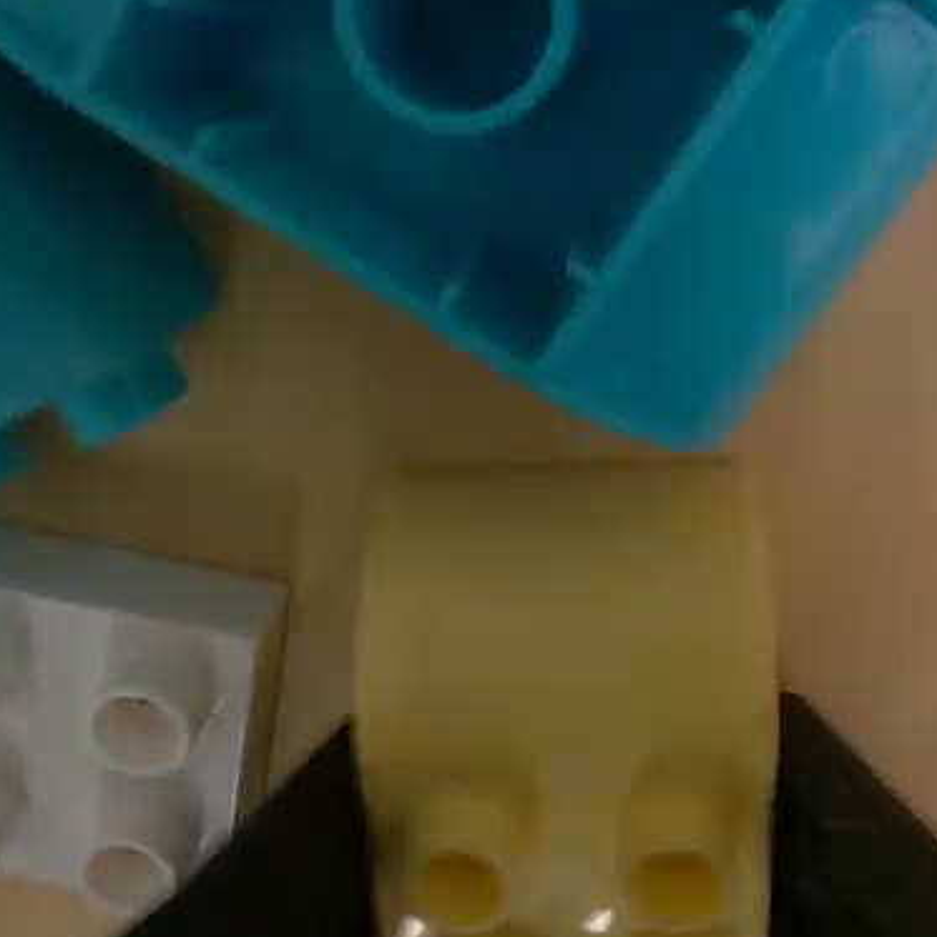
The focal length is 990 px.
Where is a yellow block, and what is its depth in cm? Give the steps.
Location: (566, 606)
Edges: (352, 727), (777, 727)
Size in the image = 777 - 352 = 425 px
Actual size ≈ 3.1 cm
Distance = focal length × actual size / size in the image = 990 × 3.1 / 425 = 7.2 cm
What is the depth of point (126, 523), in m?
0.09
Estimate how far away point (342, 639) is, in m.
0.09
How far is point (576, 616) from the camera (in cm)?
7.1
